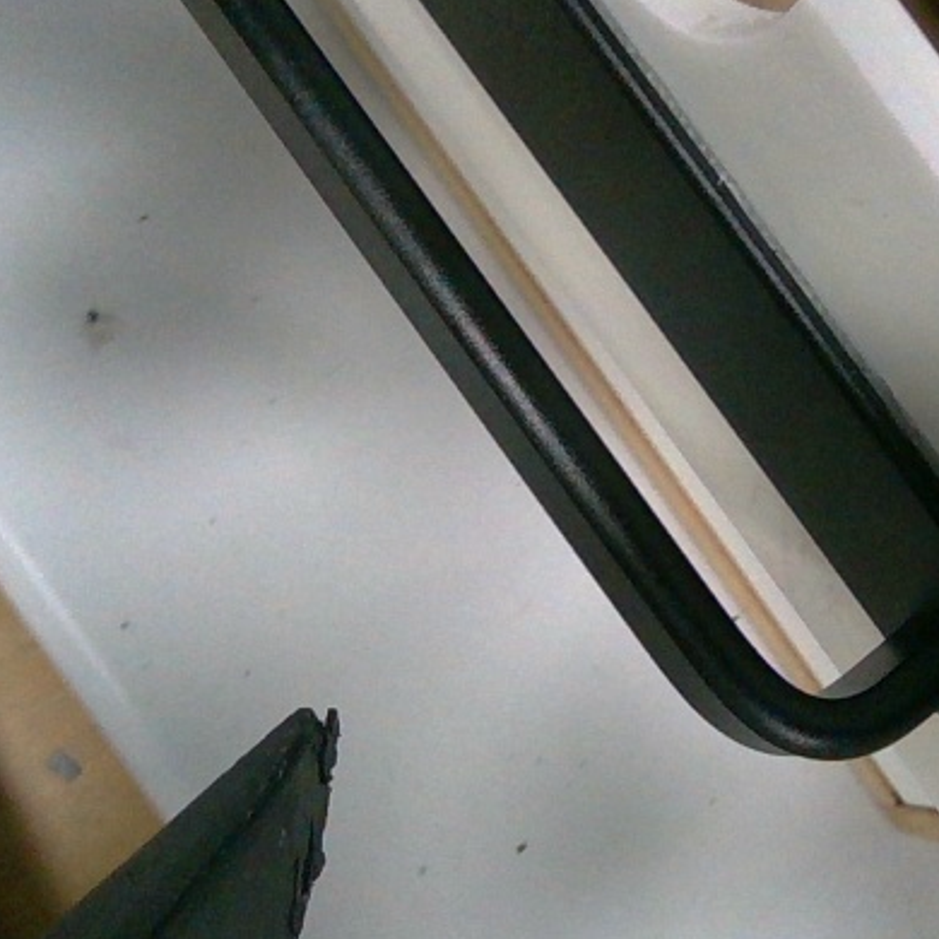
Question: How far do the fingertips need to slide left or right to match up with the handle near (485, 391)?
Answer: 19 millimetres left

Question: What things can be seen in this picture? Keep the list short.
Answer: Black bar handle, white panels, dark gripper tip, tan surface

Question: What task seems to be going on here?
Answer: The gripper may be reaching for a handle, perhaps to open or close something.

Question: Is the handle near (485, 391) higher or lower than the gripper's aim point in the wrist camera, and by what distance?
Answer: 33 millimetres up

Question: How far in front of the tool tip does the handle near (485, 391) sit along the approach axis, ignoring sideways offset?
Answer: 9 millimetres

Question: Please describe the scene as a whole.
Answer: A glossy black bar with a rounded corner runs diagonally across the view, beside a flat black strip and white panels with a tan edge. Below it is a pale, slightly speckled surface with a few dark specks. A worn, dark gripper tip pokes in from the lower left, near a patch of tan surface.

